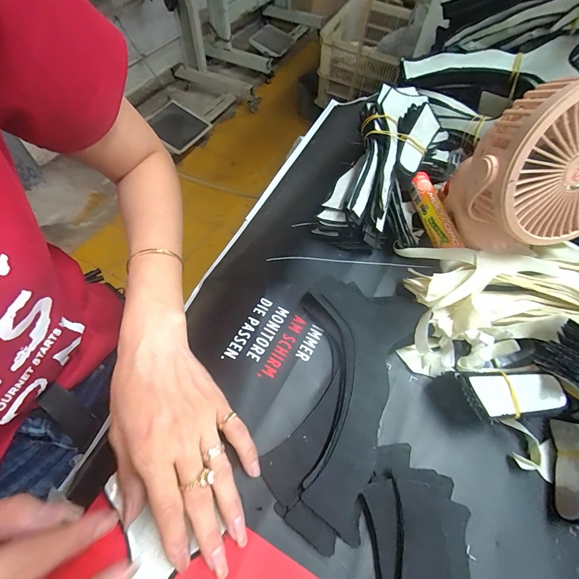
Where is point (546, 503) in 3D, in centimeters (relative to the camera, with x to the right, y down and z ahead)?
(19.0, 15.8, 23.3)

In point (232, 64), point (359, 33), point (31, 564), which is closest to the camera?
point (31, 564)

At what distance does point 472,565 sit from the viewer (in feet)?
0.696

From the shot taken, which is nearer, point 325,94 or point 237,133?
point 325,94

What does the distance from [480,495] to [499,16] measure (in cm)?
45.5

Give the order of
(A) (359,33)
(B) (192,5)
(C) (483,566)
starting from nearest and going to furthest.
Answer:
(C) (483,566)
(A) (359,33)
(B) (192,5)

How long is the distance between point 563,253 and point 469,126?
0.606 feet

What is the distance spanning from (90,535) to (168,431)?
6.6 centimetres

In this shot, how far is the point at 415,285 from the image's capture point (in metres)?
0.299

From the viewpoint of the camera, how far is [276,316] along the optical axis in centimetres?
30.2

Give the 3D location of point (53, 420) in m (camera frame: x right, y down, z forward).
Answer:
(-0.219, 0.122, 0.292)

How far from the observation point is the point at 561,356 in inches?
9.29

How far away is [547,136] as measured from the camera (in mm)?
231

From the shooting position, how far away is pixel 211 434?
8.69 inches

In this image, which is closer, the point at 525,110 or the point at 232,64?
the point at 525,110

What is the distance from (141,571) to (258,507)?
79mm

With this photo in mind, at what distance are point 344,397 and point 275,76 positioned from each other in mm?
1858

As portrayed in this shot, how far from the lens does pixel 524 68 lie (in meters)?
0.347

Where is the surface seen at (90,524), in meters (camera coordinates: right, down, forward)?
(-0.115, 0.136, 0.182)

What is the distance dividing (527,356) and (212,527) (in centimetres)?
29.0

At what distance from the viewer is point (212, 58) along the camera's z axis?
5.515 ft

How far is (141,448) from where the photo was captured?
196mm

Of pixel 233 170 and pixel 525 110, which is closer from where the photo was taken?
pixel 525 110
